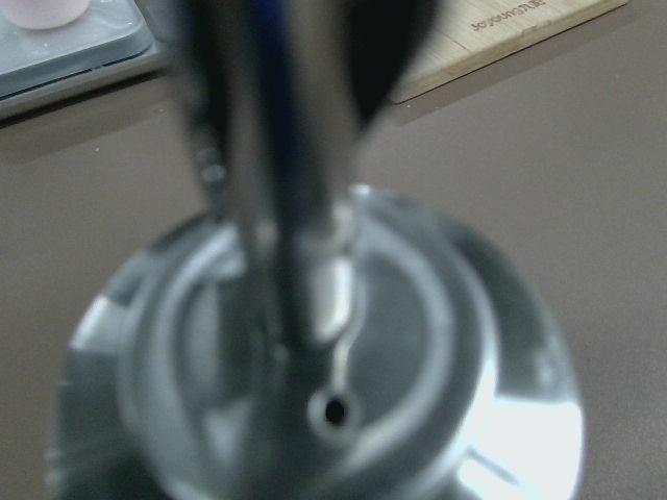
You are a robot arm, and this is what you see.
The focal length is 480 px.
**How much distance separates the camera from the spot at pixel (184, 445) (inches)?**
6.3

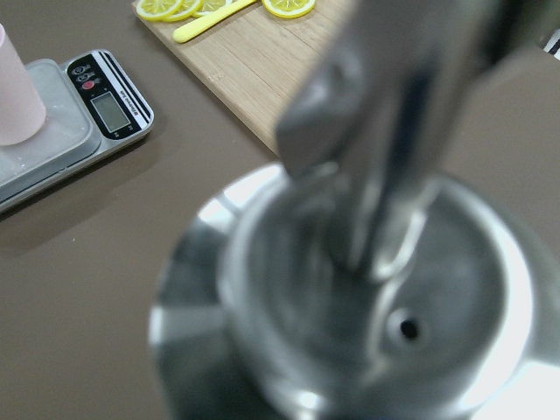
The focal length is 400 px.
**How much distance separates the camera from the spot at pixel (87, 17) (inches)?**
20.3

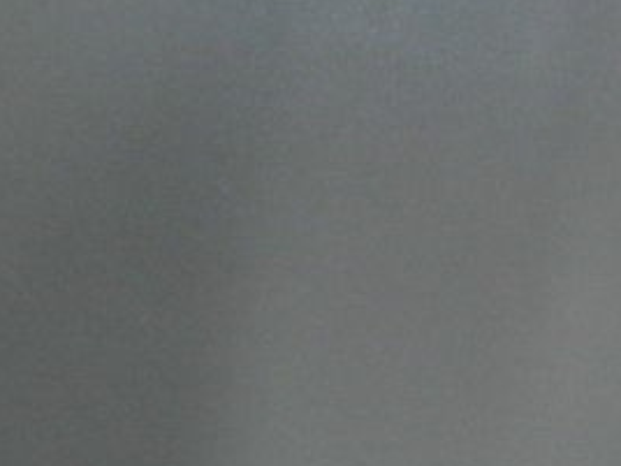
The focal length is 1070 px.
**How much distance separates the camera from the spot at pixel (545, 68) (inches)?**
14.9

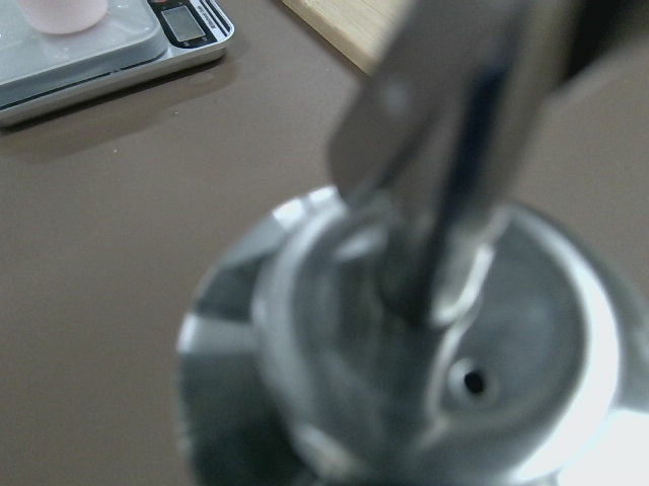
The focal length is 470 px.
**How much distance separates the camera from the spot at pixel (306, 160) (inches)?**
11.9

